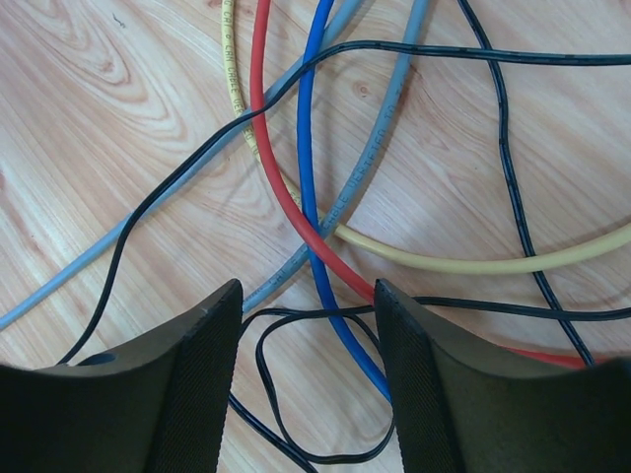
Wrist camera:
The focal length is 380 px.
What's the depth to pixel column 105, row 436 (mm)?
About 55 millimetres from the camera.
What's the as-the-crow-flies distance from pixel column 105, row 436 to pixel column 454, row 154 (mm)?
Around 150 millimetres.
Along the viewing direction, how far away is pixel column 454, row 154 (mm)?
Estimated at 158 millimetres.
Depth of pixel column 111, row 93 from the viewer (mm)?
Around 222 millimetres.
